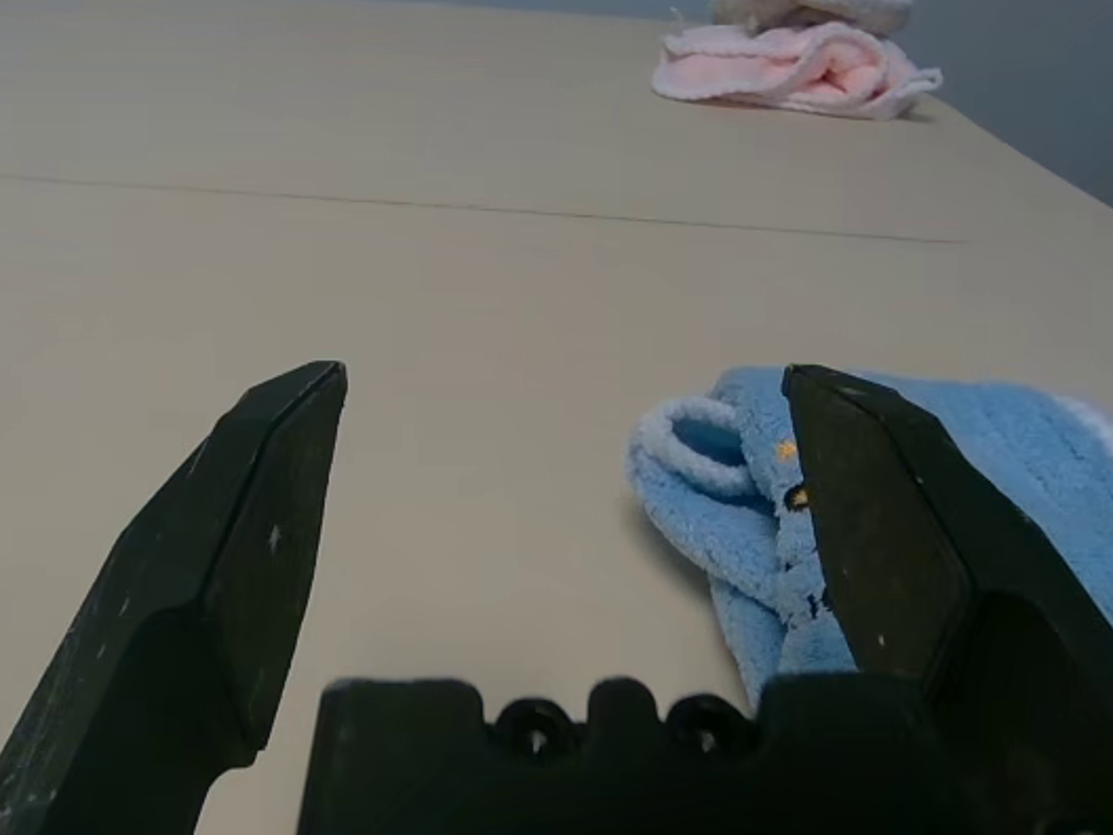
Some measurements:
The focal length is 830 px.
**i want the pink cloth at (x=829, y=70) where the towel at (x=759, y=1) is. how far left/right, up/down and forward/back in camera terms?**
left by 0.048 meters; up by 0.063 meters; forward by 0.020 meters

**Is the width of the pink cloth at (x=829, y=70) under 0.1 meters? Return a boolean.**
true

